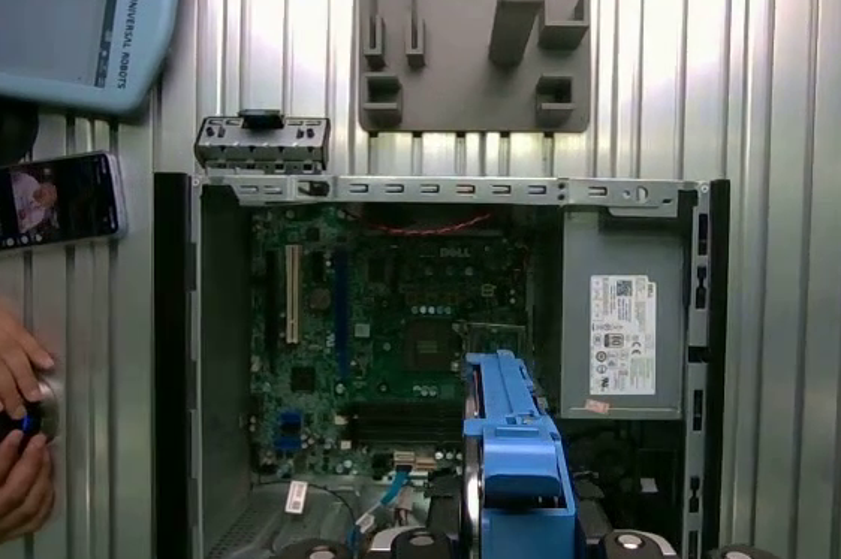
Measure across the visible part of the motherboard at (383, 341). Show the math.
Real span ≈ 24.6 cm
Endpoints: (251, 340), (530, 344)
Span in the image = √((530 - 251)² + (344 - 340)²) = 279 px
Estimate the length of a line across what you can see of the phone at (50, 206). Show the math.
Real span ≈ 7.5 cm
Endpoints: (45, 161), (55, 245)
Span in the image = √((55 - 45)² + (245 - 161)²) = 85 px
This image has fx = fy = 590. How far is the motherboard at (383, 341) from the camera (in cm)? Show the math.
Depth = focal length × real span / span in the image = 590 × 24.6 / 279 = 52.0 cm
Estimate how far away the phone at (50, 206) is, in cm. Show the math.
Depth = focal length × real span / span in the image = 590 × 7.5 / 85 = 52.1 cm
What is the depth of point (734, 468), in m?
0.545
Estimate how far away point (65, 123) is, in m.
0.538
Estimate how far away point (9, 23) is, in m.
0.506
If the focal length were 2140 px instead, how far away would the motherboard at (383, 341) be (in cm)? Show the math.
Depth = focal length × real span / span in the image = 2140 × 24.6 / 279 = 188.7 cm
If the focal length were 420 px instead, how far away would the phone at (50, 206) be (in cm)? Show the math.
Depth = focal length × real span / span in the image = 420 × 7.5 / 85 = 37.1 cm
